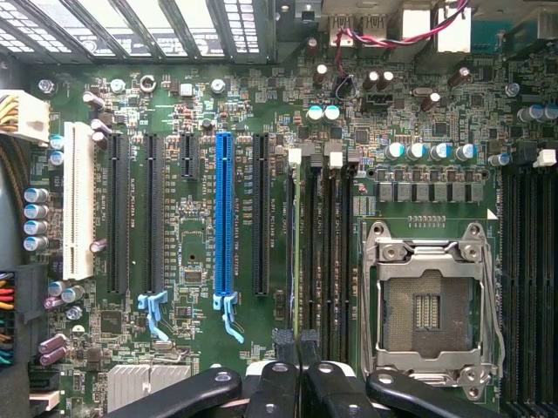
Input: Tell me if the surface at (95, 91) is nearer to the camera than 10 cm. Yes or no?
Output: No
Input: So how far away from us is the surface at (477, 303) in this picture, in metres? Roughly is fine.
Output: Somewhere near 0.20 m.
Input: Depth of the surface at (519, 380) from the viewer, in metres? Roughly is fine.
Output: The surface at (519, 380) sits about 0.20 m away.
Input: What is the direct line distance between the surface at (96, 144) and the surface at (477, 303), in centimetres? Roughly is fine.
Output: About 24 cm, straight-line.
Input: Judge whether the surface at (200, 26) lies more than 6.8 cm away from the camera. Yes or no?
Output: Yes
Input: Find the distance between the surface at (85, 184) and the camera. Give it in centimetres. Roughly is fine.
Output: The camera is 19 cm from the surface at (85, 184).
